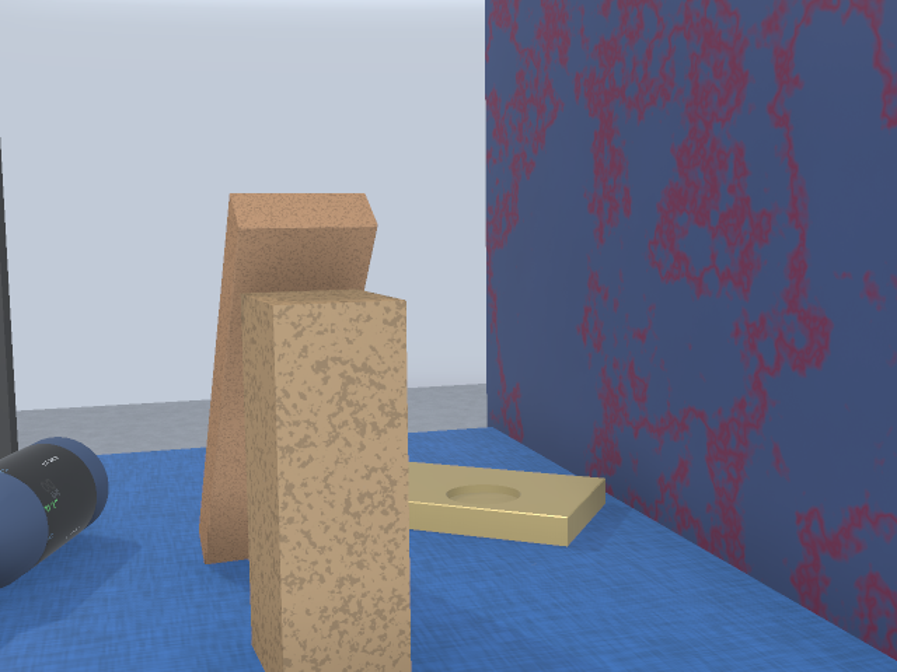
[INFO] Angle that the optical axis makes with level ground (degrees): 7
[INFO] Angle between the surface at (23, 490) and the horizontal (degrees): 44
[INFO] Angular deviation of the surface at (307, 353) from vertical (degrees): 0
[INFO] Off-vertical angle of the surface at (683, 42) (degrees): 0
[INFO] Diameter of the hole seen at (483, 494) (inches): 1.5
